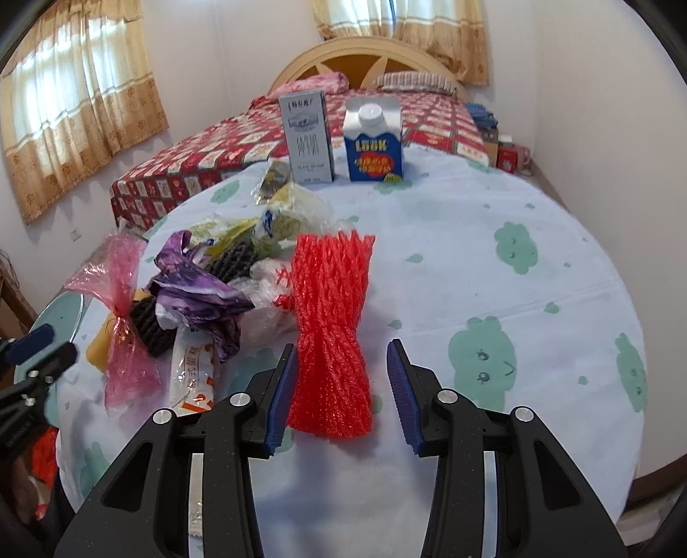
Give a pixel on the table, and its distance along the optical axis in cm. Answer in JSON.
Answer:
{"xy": [495, 301], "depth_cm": 16.9}

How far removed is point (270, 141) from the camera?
1.979 feet

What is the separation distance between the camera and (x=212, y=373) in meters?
0.136

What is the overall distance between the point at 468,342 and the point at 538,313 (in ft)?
0.208

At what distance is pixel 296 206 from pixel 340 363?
116 mm

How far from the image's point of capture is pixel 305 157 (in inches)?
12.88

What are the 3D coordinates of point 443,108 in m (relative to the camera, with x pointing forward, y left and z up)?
(0.967, -0.454, 0.773)

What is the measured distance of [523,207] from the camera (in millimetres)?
249

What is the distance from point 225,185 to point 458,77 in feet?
7.437

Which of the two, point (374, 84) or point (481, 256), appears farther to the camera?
point (374, 84)

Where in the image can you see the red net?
(331, 318)

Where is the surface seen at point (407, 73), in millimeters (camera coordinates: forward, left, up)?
(1568, -496, 1579)

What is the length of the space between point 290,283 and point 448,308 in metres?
0.106

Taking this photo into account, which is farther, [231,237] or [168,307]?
[231,237]

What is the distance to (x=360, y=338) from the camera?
0.546 feet

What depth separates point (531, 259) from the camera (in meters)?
0.192

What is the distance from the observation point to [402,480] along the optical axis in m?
0.099

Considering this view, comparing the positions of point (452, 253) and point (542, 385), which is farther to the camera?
point (452, 253)

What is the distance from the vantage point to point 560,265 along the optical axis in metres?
0.180
